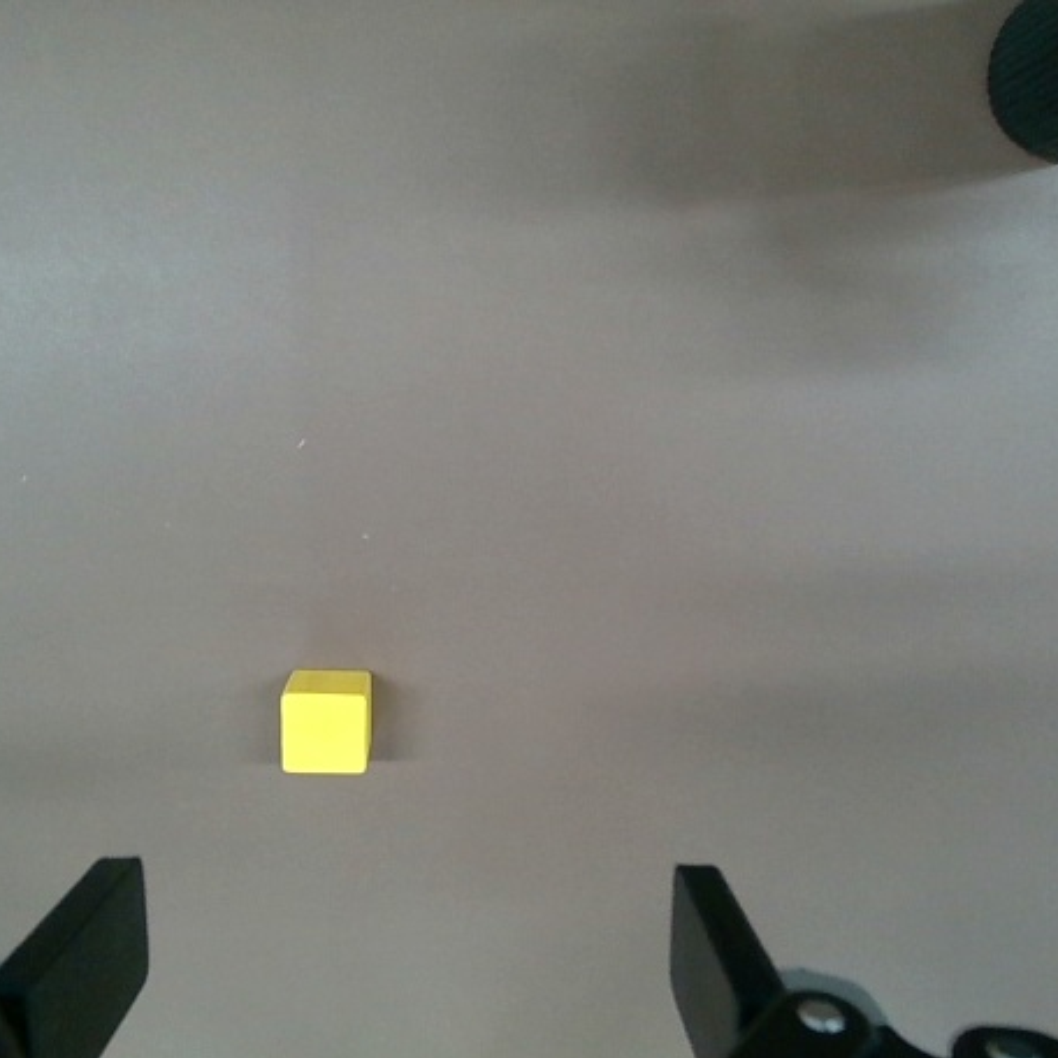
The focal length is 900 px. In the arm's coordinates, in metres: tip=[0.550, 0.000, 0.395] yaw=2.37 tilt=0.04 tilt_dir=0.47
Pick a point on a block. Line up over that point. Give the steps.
Block: pixel (325, 722)
Where the gripper would land: (461, 557)
Gap right in the image ≈ -0.080 m
Gap up in the image ≈ -0.090 m
Image right, in the arm's axes = (cos(yaw), sin(yaw)) = (cos(2.37), sin(2.37)) = (-0.717, 0.697)
Image up, in the arm's axes = (-sin(yaw), cos(yaw)) = (-0.697, -0.717)
Move = gap right * image right + gap up * image up = -0.080 * (-0.717, 0.697) + (-0.090) * (-0.697, -0.717) = (0.120, 0.009) m
Goal = tip + move = (0.550, 0.000) + (0.120, 0.009) = (0.670, 0.009) m
Length of the move = sqrt(0.120^2 + 0.009^2) = 0.120 m
Lined up before the move (within 0.02 m)? 0.120 >= 0.02, so no
